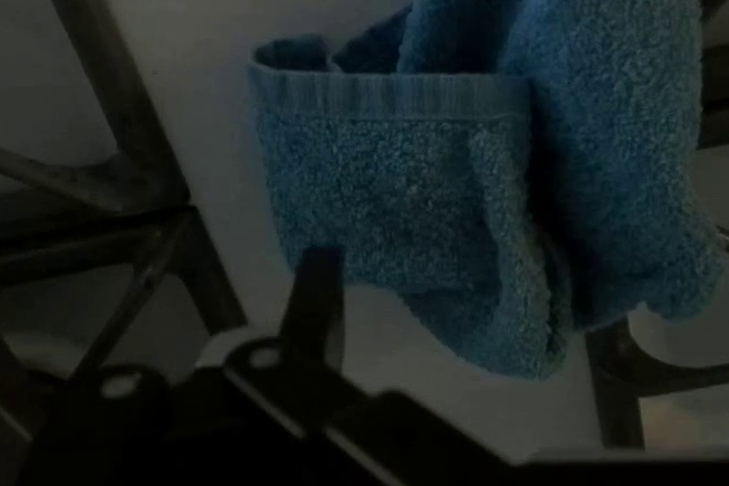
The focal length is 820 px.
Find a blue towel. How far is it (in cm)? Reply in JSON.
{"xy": [480, 142], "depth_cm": 25.3}
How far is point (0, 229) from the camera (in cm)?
32.9
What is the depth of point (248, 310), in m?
0.357
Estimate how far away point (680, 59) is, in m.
0.239
